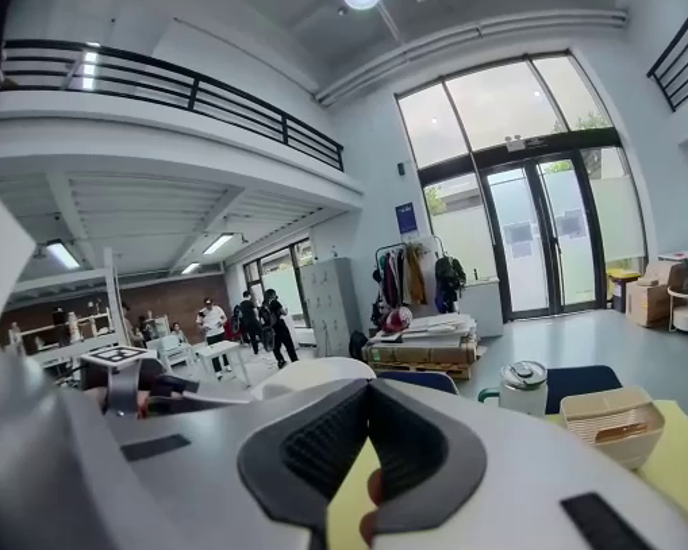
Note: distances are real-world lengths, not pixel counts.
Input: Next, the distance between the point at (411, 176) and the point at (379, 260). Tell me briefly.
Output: About 1.5 m.
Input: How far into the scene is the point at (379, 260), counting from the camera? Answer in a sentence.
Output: I'd say 3.2 m.
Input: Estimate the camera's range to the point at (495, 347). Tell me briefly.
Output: Estimated at 2.0 m.
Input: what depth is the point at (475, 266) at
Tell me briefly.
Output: About 2.8 m from the camera.
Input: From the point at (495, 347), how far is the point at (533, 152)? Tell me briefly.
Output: Around 3.0 m, point to point.
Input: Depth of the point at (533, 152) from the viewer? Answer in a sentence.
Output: That's 2.0 m.
